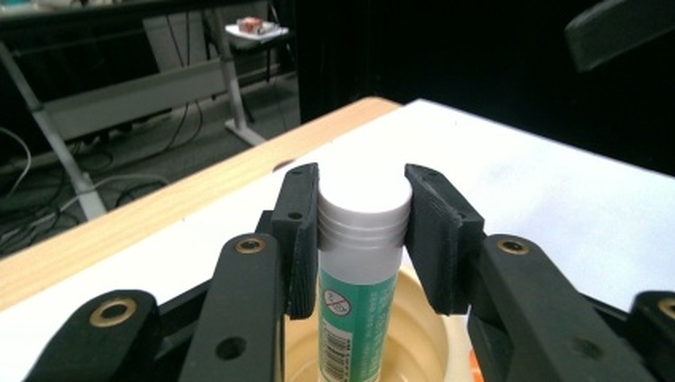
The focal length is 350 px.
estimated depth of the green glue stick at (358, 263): 0.10 meters
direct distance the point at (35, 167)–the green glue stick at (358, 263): 1.98 meters
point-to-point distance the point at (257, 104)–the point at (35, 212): 1.24 meters
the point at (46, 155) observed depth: 1.53 meters
